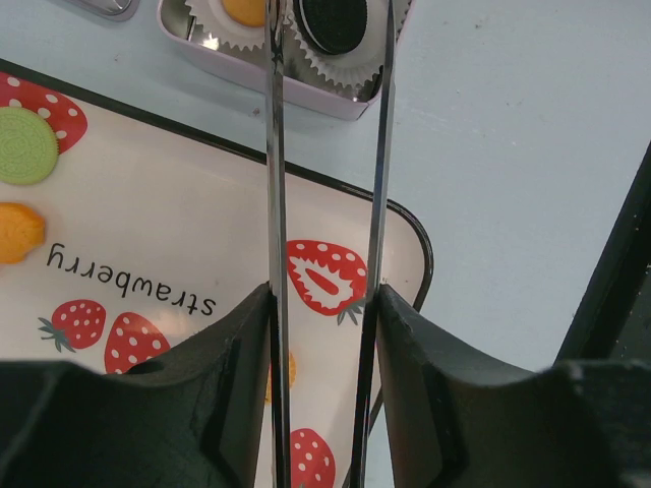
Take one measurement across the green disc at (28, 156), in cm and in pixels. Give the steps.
Physical size ~ 4.2 cm
Opposite edges: (28, 110), (28, 184)
Apparent size = 184 - 110 = 74 px
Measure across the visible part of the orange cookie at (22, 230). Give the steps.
Physical size ~ 3.3 cm
Opposite edges: (22, 204), (22, 259)
Apparent size = 259 - 204 = 55 px
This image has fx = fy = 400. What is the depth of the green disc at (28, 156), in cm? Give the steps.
Depth = focal length * physical size / apparent size = 400 * 4.2 / 74 = 22.7 cm
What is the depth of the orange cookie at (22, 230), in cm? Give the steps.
Depth = focal length * physical size / apparent size = 400 * 3.3 / 55 = 24.0 cm
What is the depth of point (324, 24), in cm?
21.1
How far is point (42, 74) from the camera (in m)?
0.217
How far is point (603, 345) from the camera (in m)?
0.280
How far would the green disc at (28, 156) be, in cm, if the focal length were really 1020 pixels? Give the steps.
Depth = focal length * physical size / apparent size = 1020 * 4.2 / 74 = 57.9 cm
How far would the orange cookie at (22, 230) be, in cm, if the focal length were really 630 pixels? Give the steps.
Depth = focal length * physical size / apparent size = 630 * 3.3 / 55 = 37.8 cm
